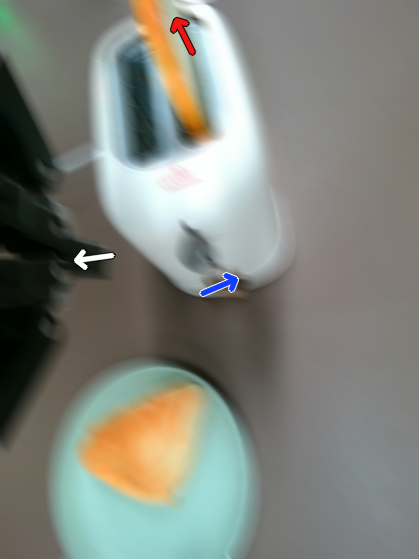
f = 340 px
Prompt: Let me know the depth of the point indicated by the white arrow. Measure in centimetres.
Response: 12.3 cm

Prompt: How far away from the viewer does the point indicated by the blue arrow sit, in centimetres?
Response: 32.7 cm

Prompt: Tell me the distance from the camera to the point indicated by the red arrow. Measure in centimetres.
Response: 24.8 cm

